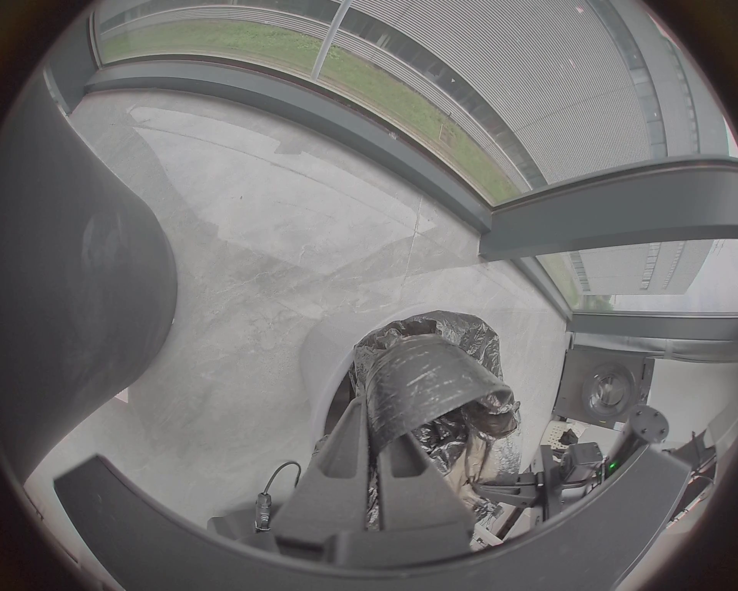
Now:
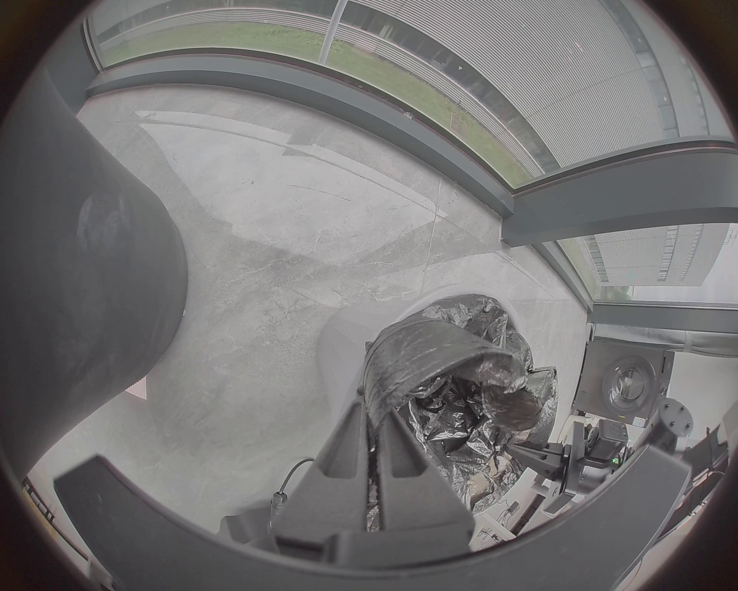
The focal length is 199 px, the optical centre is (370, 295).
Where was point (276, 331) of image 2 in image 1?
[260, 340]
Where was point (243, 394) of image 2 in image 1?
[228, 400]
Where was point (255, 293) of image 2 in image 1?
[242, 304]
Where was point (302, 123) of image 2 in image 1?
[291, 139]
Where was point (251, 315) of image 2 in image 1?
[238, 325]
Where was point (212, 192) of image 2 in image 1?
[202, 206]
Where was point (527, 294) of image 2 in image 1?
[504, 305]
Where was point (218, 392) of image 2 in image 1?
[205, 397]
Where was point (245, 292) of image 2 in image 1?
[231, 303]
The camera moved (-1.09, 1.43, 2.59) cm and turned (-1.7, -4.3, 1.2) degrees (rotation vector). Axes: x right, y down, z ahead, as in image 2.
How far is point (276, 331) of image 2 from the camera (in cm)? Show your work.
Same point in image 1: (260, 340)
Lens distortion: too large to triangulate
Depth by eye: about 31.9 cm
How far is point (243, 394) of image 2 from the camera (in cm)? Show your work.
Same point in image 1: (228, 400)
Lens distortion: too large to triangulate
Depth by eye: about 29.3 cm
